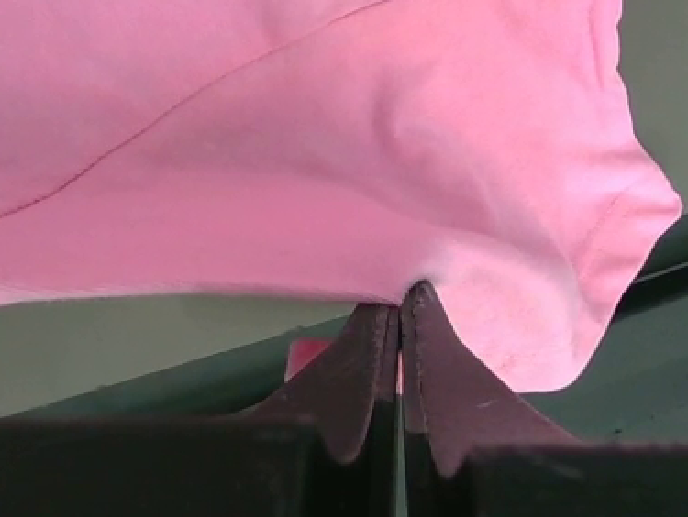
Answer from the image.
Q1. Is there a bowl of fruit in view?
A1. No, there isn't.

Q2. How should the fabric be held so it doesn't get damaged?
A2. Pinch it gently by an edge or fold and lift slowly so it doesn't snag or stretch.

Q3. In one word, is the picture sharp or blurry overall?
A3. Blurry

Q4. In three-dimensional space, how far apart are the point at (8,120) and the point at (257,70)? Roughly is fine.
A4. As the crow flies, the point at (8,120) to the point at (257,70) is 6 cm.

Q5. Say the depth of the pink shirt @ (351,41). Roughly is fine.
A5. The depth of the pink shirt @ (351,41) is 20 cm.

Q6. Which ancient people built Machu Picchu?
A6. The Inca built Machu Picchu in the fifteenth century.

